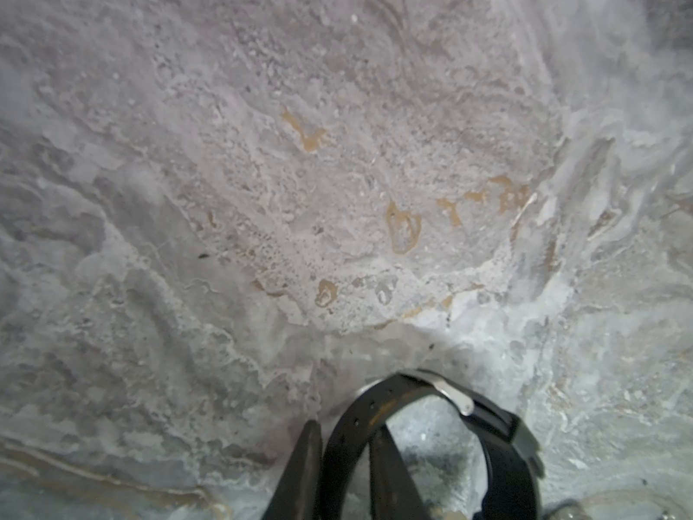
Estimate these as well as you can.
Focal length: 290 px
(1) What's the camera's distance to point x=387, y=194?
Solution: roughly 3.8 in
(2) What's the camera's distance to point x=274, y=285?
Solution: roughly 3.6 in
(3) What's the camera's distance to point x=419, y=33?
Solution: roughly 3.7 in
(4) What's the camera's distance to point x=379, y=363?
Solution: roughly 4.1 in
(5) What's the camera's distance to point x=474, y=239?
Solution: roughly 4.2 in
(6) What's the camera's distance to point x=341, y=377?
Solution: roughly 4.0 in
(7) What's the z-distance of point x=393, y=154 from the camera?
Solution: roughly 3.8 in
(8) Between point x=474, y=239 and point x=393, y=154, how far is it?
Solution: roughly 1.6 in
